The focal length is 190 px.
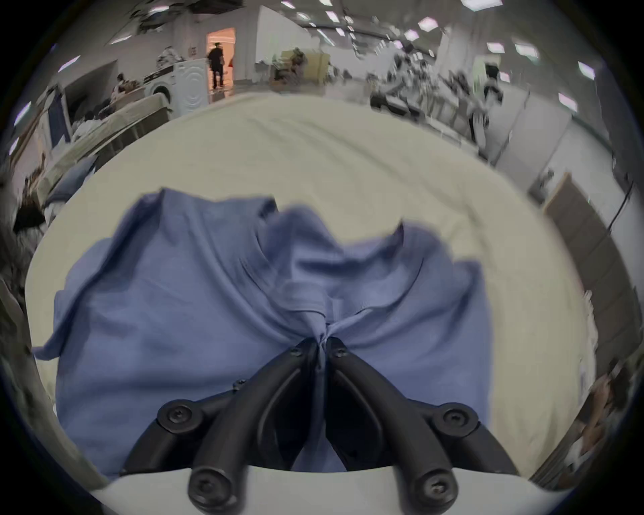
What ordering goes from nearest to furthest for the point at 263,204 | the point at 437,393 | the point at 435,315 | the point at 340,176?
the point at 437,393, the point at 435,315, the point at 263,204, the point at 340,176

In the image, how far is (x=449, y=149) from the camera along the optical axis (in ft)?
1.66

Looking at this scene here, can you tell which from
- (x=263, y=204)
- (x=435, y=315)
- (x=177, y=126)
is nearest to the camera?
(x=435, y=315)

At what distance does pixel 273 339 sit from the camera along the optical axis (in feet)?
0.43

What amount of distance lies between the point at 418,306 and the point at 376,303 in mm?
43

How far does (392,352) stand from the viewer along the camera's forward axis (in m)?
0.14

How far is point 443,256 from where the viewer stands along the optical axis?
0.594 feet

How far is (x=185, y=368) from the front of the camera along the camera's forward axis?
0.10 meters

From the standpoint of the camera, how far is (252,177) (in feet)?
0.69

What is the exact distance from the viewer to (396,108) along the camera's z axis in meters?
2.54

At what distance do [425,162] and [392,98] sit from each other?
140.97 inches

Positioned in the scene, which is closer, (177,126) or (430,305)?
(430,305)

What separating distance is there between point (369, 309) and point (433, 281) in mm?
78

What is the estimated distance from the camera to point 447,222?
22.1 cm

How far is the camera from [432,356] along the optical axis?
13.4 cm

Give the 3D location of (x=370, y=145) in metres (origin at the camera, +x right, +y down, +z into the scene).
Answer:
(0.094, -0.221, 0.324)

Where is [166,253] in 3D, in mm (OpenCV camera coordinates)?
(-161, -5, 154)

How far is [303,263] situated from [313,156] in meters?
0.19

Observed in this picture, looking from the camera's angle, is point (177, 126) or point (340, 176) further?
point (177, 126)

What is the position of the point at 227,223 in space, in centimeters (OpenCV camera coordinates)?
(-9.6, -3.5, 17.6)

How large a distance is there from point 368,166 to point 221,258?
241 millimetres

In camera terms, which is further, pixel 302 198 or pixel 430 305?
pixel 302 198

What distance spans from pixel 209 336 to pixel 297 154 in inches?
10.27
